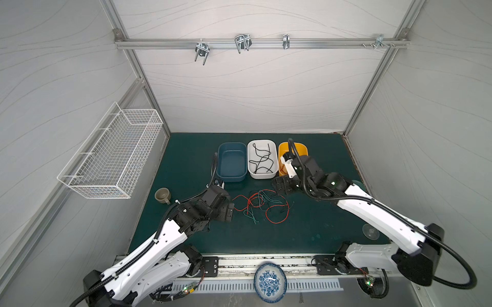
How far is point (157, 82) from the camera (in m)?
0.979
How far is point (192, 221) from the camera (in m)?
0.495
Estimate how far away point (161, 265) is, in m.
0.569
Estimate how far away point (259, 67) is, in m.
0.917
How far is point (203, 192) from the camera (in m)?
0.579
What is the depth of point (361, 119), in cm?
112.9
